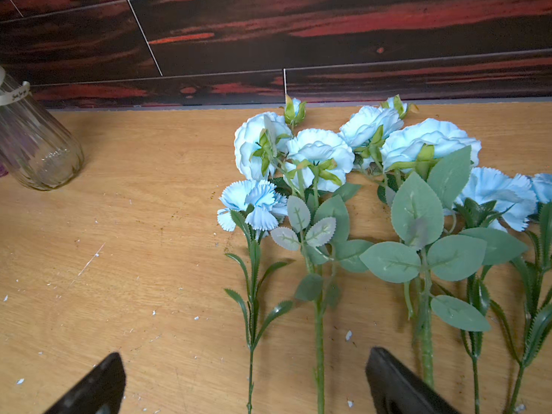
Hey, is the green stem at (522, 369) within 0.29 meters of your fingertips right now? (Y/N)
Y

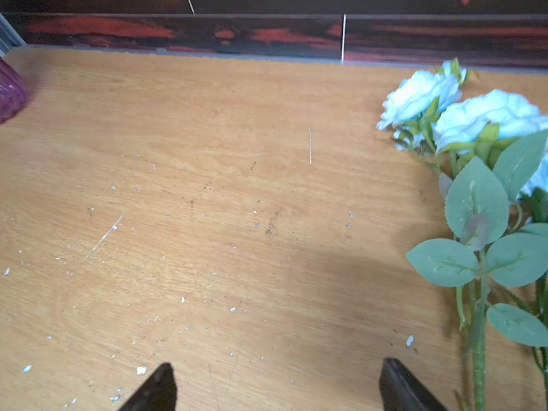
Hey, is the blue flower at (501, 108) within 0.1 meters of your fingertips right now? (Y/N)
N

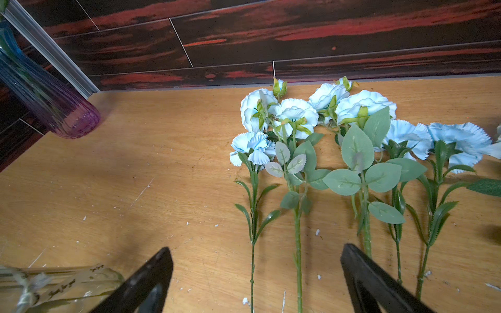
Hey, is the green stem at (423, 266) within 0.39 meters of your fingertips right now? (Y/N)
Y

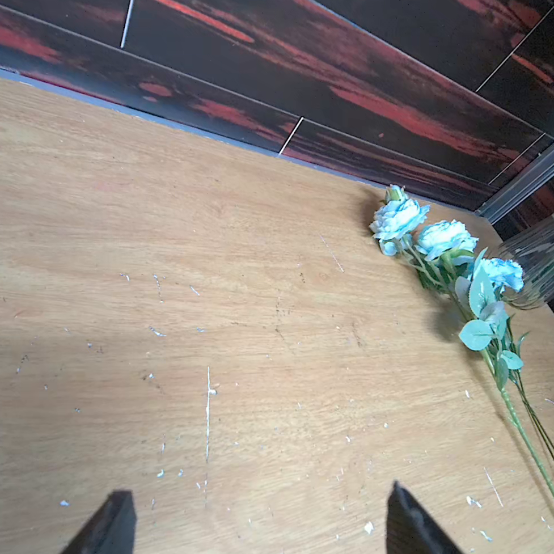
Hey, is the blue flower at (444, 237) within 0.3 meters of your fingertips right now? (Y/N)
N

